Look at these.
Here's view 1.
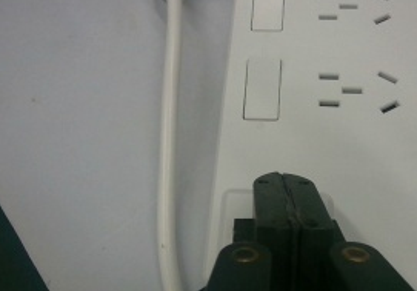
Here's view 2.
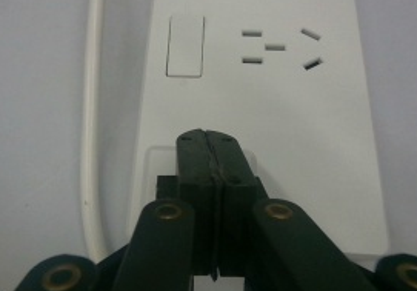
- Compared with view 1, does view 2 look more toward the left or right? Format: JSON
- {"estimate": "right"}
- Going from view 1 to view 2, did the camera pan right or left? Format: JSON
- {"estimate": "right"}
